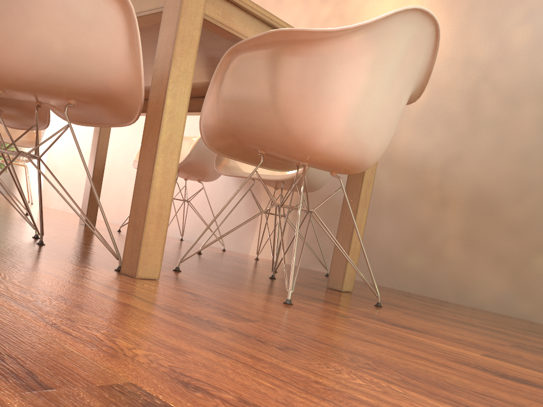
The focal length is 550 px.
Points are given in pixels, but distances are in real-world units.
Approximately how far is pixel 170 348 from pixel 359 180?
1495mm

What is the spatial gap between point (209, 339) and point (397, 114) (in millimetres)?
1108

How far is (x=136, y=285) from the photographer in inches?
51.0

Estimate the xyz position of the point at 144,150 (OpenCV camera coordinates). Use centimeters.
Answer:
(-33, -14, 146)

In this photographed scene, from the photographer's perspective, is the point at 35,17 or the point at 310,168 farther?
the point at 310,168

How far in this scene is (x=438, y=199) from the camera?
8.98 feet

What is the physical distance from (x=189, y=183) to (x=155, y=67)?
2.59 m

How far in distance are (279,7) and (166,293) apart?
286 cm

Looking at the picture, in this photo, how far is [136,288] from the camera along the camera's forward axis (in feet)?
4.10

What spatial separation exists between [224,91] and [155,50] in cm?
61

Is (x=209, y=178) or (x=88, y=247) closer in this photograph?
(x=88, y=247)

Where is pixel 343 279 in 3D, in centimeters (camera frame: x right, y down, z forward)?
(28, 29, 211)

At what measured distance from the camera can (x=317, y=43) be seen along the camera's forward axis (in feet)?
4.99

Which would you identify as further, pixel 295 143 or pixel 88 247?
pixel 88 247

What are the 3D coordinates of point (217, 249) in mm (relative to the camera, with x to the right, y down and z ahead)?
(-345, 295, 3506)

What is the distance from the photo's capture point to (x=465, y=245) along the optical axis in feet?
8.55

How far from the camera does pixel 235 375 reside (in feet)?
2.22

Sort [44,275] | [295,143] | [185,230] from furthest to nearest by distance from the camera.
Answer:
[185,230]
[295,143]
[44,275]

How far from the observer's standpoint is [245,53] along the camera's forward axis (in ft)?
5.41

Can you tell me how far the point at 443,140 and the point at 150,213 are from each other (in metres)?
1.82

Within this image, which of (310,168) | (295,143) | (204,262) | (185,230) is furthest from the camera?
(185,230)

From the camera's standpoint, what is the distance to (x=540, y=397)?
87cm

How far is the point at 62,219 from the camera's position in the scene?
3.69m
